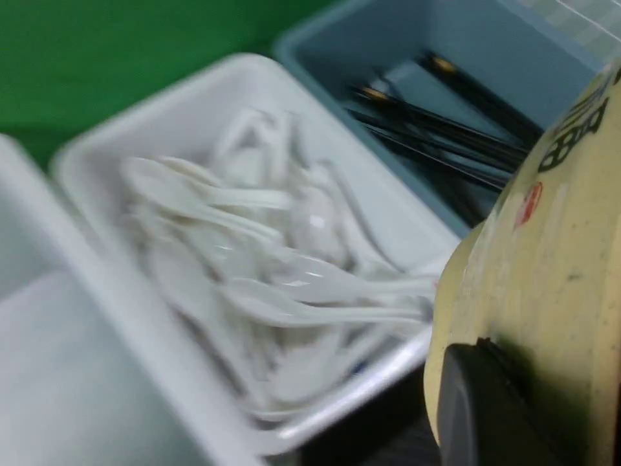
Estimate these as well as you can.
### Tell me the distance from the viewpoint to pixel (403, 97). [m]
0.669 m

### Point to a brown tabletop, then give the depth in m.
No brown tabletop in view, so I can't say.

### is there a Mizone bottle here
No

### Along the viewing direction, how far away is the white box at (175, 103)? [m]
0.551 m

